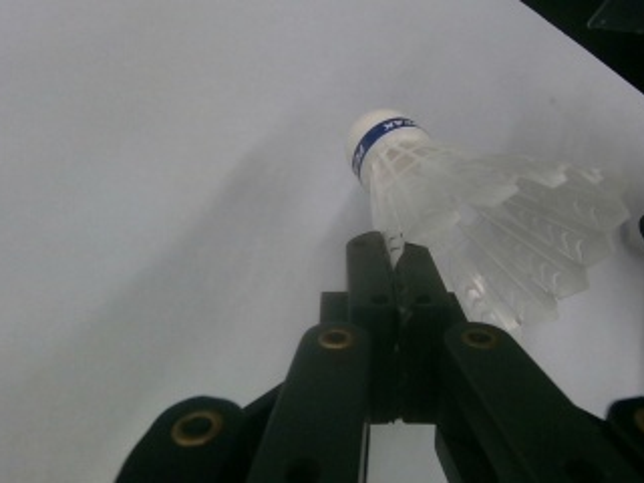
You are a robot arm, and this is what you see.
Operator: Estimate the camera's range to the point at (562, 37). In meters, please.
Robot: 0.309 m
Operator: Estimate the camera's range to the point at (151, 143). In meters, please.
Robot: 0.176 m
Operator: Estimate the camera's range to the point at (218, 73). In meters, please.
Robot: 0.201 m
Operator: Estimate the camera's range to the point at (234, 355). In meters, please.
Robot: 0.150 m
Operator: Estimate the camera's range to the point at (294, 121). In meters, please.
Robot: 0.203 m
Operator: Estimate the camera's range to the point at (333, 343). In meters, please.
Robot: 0.070 m
